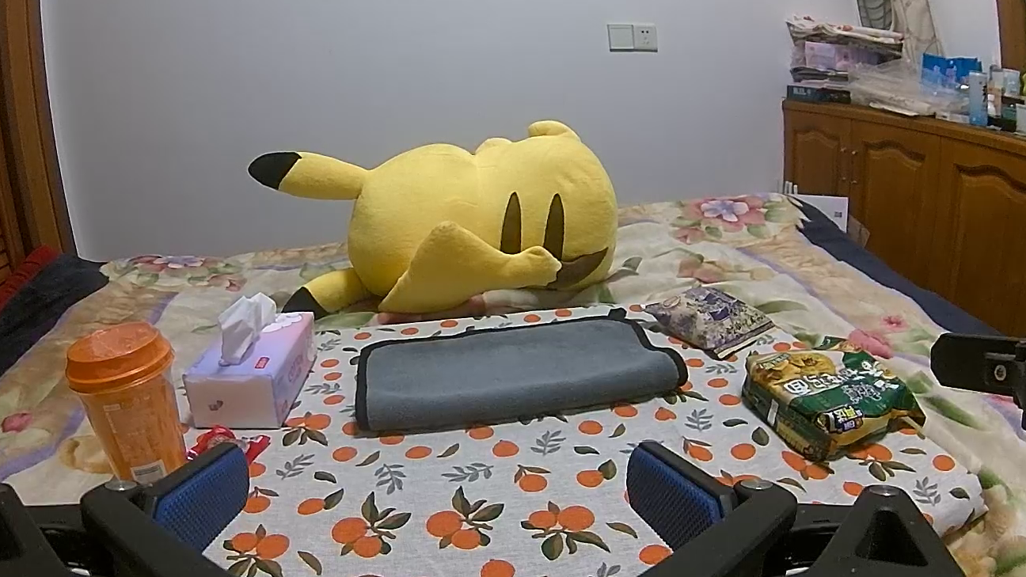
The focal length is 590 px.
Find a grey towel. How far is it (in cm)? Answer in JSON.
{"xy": [515, 377], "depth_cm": 53.9}
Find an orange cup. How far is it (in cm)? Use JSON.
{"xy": [129, 401], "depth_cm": 35.5}
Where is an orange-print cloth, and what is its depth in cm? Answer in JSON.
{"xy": [436, 522], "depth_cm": 38.5}
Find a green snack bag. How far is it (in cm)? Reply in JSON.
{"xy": [829, 392], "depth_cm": 40.7}
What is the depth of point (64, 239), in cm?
172.6
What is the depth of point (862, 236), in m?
1.454
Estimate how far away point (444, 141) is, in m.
1.798
